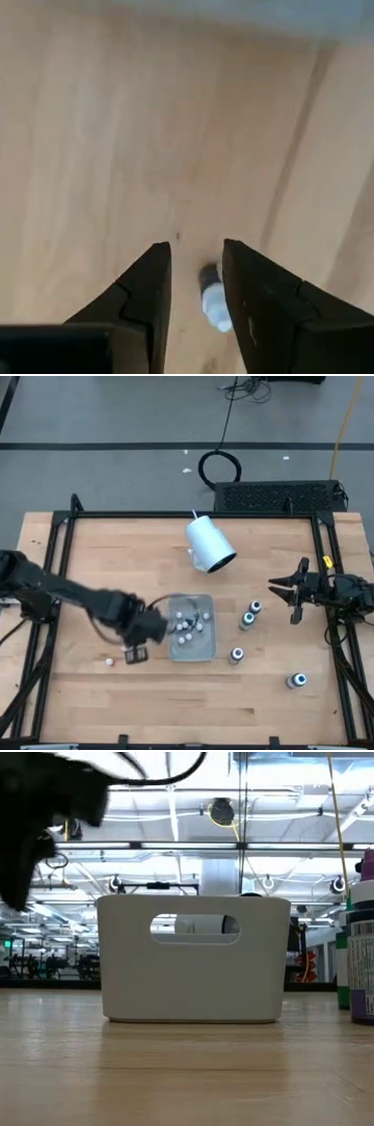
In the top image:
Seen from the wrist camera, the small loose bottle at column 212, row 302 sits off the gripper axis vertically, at 60 mm down.
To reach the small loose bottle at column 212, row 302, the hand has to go right.
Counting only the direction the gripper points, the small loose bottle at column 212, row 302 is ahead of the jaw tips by 49 mm.
